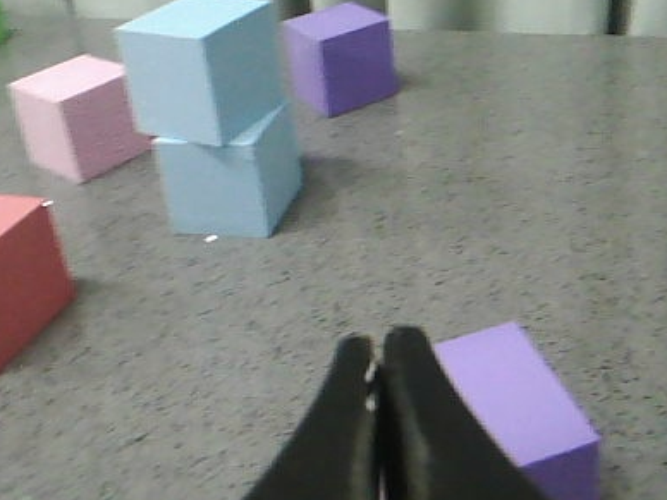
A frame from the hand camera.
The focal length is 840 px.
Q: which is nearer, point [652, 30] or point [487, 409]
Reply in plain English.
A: Point [487, 409] is in front.
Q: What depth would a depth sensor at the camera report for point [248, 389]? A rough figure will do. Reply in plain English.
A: Looks like 39 centimetres.
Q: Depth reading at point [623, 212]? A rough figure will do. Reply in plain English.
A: Its depth is about 46 centimetres.
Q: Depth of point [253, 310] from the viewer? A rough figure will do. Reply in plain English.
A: Roughly 43 centimetres.
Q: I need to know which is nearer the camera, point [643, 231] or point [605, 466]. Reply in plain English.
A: Point [605, 466], I think.
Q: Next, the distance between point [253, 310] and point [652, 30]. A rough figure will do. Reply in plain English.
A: ~44 centimetres
